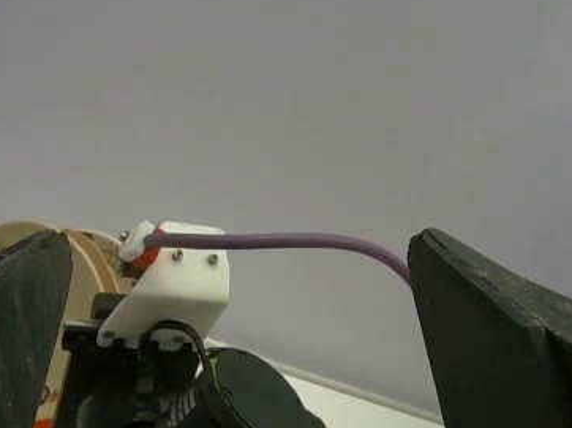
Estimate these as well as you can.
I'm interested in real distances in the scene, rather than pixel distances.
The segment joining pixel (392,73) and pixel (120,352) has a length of 22.4 inches.
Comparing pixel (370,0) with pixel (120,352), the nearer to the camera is pixel (120,352).
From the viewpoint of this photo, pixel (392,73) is 31.3 inches away.
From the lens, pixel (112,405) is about 12.7 inches away.
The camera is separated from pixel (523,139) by 35.0 inches.
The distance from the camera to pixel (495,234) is 37.9 inches.
